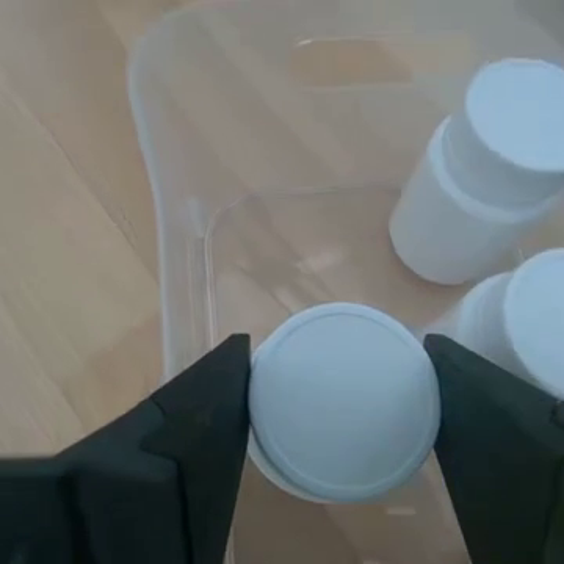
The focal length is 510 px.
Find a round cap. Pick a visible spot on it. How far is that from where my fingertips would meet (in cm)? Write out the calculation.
Where the fingertips would meet: pixel (335, 369), depth ≈ 10.9 cm
Round cap: pixel (345, 409), depth ≈ 9.1 cm
Ahead = object depth − fingertip depth = 9.1 − 10.9 = -1.8 cm
Right of the fingertips ≈ 0.0 cm
Down from the fingertips ≈ 0.4 cm
Total distance = √(ahead² + right² + down²) = √((-1.8)² + 0.0² + 0.4²) = 1.8 cm
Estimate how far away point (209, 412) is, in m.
0.072
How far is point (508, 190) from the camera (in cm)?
13.1
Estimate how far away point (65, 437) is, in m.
0.166
